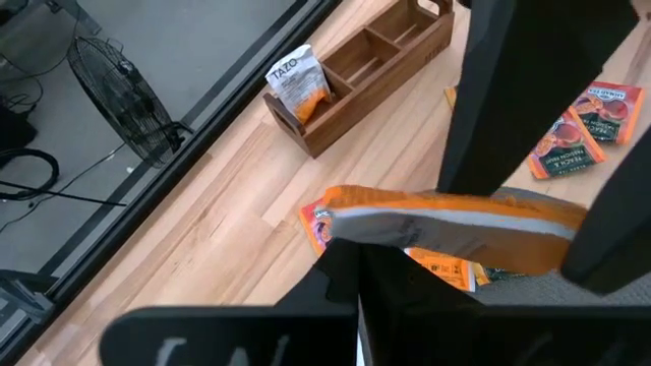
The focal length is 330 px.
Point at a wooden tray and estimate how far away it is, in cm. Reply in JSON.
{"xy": [358, 70], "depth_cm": 43.9}
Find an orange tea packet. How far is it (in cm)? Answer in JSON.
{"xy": [566, 151], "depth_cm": 33.6}
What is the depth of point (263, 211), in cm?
38.8
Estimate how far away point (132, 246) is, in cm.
40.6
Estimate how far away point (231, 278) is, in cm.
36.1
